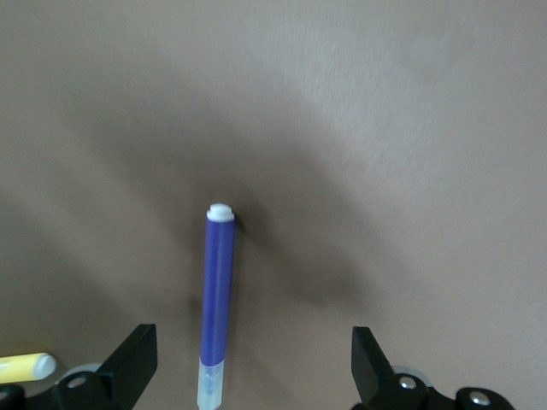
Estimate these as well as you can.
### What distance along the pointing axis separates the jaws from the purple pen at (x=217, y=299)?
Roughly 2.5 centimeters.

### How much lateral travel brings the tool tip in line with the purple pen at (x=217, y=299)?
Something like 2.3 centimeters left.

